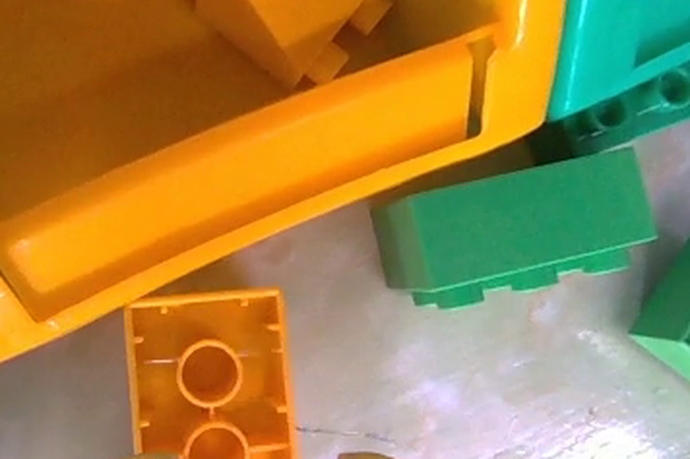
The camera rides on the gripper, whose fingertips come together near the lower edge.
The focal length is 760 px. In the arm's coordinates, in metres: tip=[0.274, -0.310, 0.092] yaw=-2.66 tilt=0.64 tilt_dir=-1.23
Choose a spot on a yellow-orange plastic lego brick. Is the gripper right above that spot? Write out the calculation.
Yellow-orange plastic lego brick: pixel (206, 355)
Spot straight below the gripper: (228, 390)
Gap right in the image ~ -0.004 m
Gap up in the image ~ 0.007 m
Image right, in the arm's axes = (cos(yaw), sin(yaw)) = (cos(-2.66), sin(-2.66)) = (-0.886, -0.463)
Image up, in the arm's axes = (-sin(yaw), cos(yaw)) = (0.463, -0.886)
Move = gap right * image right + gap up * image up = -0.004 * (-0.886, -0.463) + 0.007 * (0.463, -0.886) = (0.007, -0.004) m
New position = tip + move = (0.274, -0.310) + (0.007, -0.004) = (0.281, -0.314) m
Distance to move = sqrt(0.007**2 + (-0.004)**2) = 0.008 m
Lined up (within 0.02 m)? 0.008 < 0.02, so yes
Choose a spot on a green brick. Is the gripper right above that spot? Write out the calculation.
Green brick: pixel (533, 225)
Spot straight below the gripper: (228, 390)
Gap right in the image ~ 0.059 m
Gap up in the image ~ 0.033 m
Image right, in the arm's axes = (cos(yaw), sin(yaw)) = (cos(-2.66), sin(-2.66)) = (-0.886, -0.463)
Image up, in the arm's axes = (-sin(yaw), cos(yaw)) = (0.463, -0.886)
Move = gap right * image right + gap up * image up = 0.059 * (-0.886, -0.463) + 0.033 * (0.463, -0.886) = (-0.037, -0.057) m
New position = tip + move = (0.274, -0.310) + (-0.037, -0.057) = (0.237, -0.367) m
Distance to move = sqrt((-0.037)**2 + (-0.057)**2) = 0.068 m
Lined up (within 0.02 m)? 0.068 >= 0.02, so no
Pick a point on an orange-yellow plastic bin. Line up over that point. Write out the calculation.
Orange-yellow plastic bin: pixel (30, 152)
Spot straight below the gripper: (228, 390)
Gap right in the image ~ -0.043 m
Gap up in the image ~ 0.050 m
Image right, in the arm's axes = (cos(yaw), sin(yaw)) = (cos(-2.66), sin(-2.66)) = (-0.886, -0.463)
Image up, in the arm's axes = (-sin(yaw), cos(yaw)) = (0.463, -0.886)
Move = gap right * image right + gap up * image up = -0.043 * (-0.886, -0.463) + 0.050 * (0.463, -0.886) = (0.061, -0.024) m
New position = tip + move = (0.274, -0.310) + (0.061, -0.024) = (0.335, -0.334) m
Distance to move = sqrt(0.061**2 + (-0.024)**2) = 0.066 m
Lined up before the move (within 0.02 m)? 0.066 >= 0.02, so no
